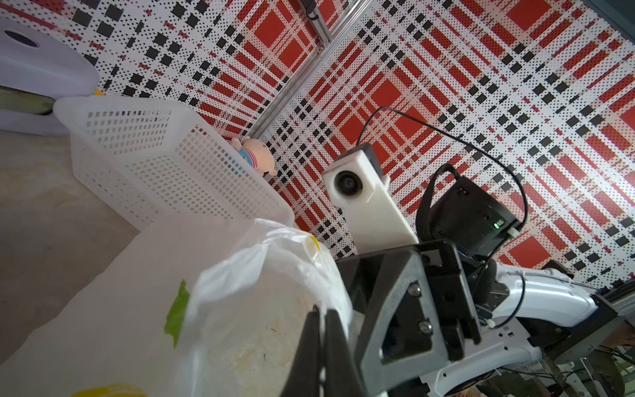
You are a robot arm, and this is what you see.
point (317, 373) distance from lens: 65 mm
depth of point (503, 335): 361 mm
point (240, 135) depth estimate: 840 mm
deeper of point (412, 205) and point (306, 380): Point (412, 205)
point (260, 69) range from camera: 671 mm
